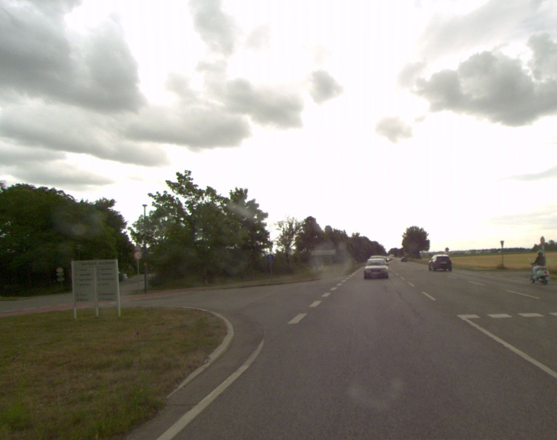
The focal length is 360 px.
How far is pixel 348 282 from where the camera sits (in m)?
23.0

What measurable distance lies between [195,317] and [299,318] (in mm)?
3069

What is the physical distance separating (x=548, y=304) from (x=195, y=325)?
1039 centimetres

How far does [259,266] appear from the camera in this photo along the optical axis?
4409 centimetres

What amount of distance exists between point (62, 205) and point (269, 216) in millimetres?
24051

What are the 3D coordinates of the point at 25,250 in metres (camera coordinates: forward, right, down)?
(54.74, -30.95, 4.43)

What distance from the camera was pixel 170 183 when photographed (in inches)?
1363

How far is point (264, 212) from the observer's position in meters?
42.6

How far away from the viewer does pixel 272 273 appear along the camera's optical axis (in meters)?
44.5

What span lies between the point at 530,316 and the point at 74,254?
47608mm

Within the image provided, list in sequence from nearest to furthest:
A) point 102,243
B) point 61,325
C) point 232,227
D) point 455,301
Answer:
1. point 455,301
2. point 61,325
3. point 232,227
4. point 102,243

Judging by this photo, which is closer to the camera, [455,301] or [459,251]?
[455,301]

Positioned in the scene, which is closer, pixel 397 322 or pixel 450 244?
pixel 397 322

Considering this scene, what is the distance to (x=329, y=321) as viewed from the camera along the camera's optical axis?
9.33 m

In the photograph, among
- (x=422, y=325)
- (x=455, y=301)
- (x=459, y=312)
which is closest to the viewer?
(x=422, y=325)

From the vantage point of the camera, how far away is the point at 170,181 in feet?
114

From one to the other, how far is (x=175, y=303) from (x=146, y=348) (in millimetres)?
11145

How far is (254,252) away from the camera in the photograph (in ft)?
137

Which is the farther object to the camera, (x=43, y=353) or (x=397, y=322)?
(x=397, y=322)

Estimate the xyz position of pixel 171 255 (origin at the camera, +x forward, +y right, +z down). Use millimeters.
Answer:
(35139, -9062, 3402)

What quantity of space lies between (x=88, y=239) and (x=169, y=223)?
57.6 feet

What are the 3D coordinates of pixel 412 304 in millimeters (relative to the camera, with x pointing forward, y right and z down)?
(11110, 4467, 2798)

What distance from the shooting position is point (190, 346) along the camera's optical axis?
23.4 ft
